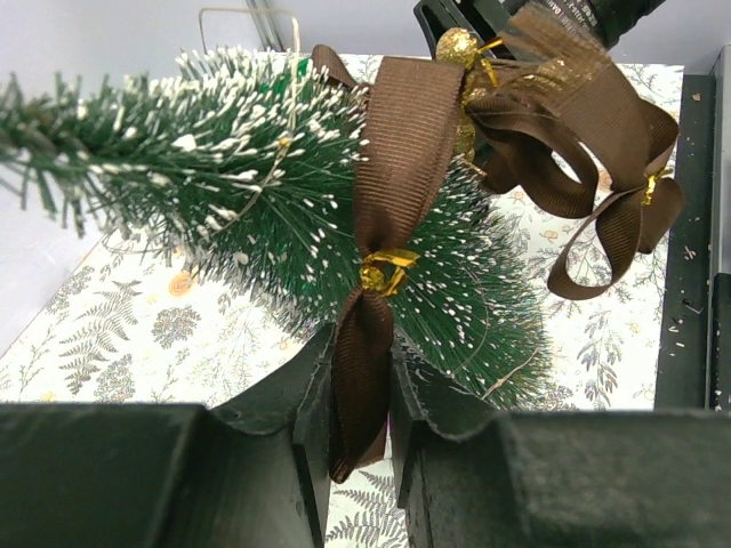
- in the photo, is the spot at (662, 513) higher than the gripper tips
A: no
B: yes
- A
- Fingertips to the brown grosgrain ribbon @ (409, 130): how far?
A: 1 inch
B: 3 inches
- B
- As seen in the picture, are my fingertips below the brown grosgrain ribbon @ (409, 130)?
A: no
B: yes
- B
